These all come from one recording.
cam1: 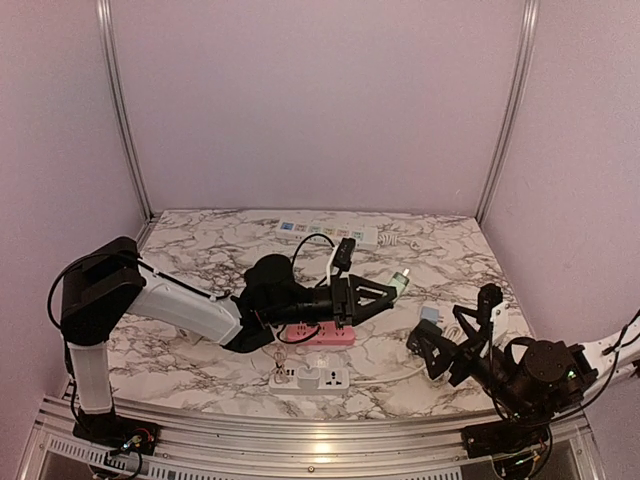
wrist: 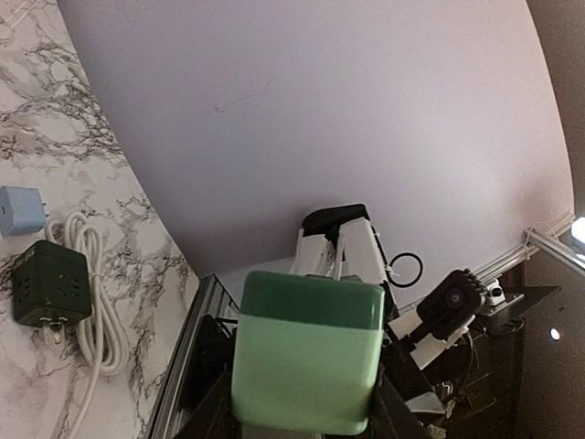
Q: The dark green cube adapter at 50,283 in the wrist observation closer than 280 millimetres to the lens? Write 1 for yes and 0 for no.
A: 1
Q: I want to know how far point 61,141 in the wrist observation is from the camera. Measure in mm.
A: 313 millimetres
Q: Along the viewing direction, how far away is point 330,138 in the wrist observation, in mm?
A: 539 millimetres
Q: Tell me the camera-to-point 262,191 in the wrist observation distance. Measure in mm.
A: 562 millimetres
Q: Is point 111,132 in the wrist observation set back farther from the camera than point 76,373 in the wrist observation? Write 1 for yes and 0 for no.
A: 1
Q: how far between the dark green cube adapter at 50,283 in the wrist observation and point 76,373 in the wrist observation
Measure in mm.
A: 98 millimetres
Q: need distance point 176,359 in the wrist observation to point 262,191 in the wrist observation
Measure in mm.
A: 326 millimetres
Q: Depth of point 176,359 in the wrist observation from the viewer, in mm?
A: 371 millimetres
